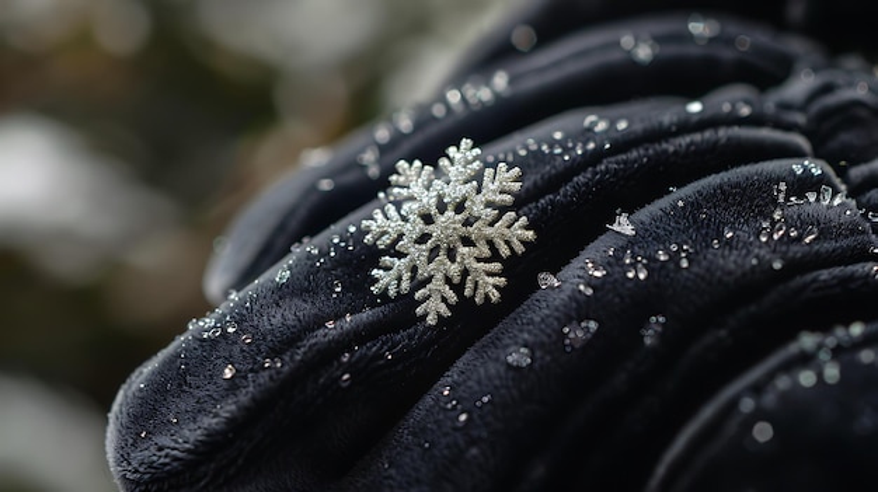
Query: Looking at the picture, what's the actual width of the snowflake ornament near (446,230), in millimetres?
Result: 23 millimetres wide.
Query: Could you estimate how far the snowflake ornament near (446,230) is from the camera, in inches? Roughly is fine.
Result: Around 7 inches.
